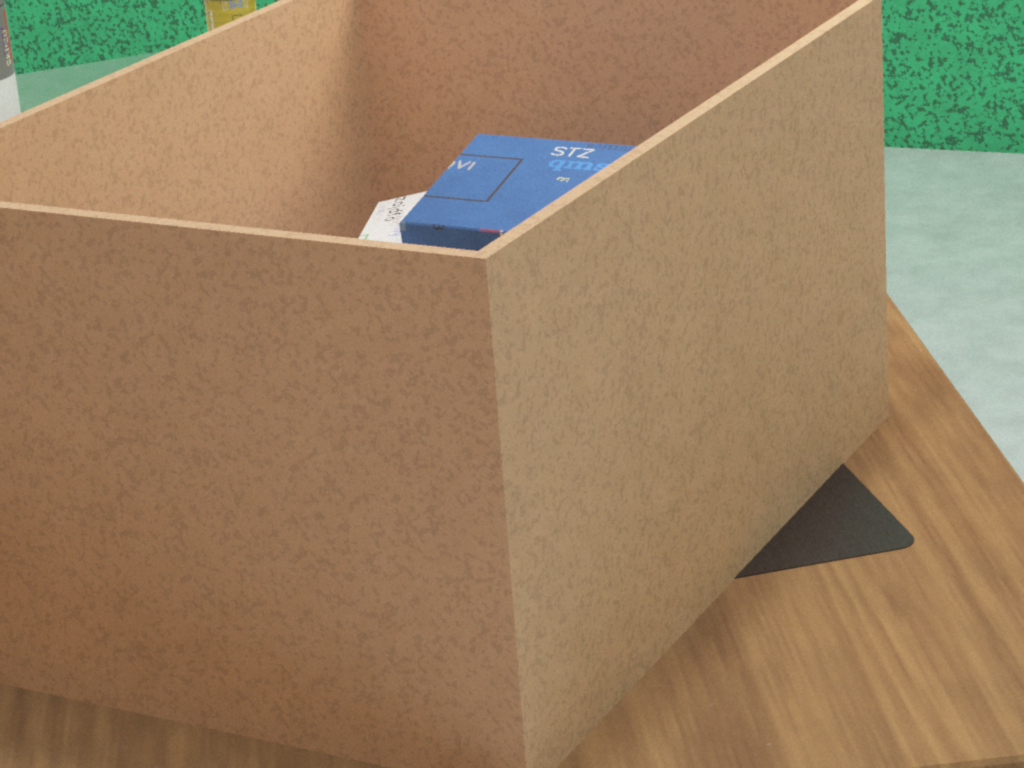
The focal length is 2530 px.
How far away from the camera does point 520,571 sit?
3.106ft

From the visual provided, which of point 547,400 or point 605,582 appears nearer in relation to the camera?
point 547,400

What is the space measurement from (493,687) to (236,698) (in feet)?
0.411

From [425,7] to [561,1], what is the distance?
0.081 m

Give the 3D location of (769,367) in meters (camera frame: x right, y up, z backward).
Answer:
(0.117, 0.007, -1.145)

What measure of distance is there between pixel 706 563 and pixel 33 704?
0.971 ft

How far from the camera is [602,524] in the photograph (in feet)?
3.300

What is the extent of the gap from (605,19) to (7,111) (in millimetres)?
989

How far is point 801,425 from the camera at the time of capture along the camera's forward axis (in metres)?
1.189

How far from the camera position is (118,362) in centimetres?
99.4

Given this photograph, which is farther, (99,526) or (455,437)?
(99,526)

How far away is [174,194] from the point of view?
4.018 feet

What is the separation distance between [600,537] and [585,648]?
45 mm

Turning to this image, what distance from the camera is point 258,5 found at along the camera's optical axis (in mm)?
4697

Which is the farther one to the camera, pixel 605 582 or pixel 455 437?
pixel 605 582

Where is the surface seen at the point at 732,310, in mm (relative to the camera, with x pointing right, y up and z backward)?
(96, 32, -1099)

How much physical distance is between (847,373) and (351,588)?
0.353 metres

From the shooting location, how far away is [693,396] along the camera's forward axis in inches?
42.20

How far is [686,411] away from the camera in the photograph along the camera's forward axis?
3.501 ft

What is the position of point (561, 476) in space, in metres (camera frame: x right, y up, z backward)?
(0.019, -0.035, -0.968)

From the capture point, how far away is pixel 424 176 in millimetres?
1373
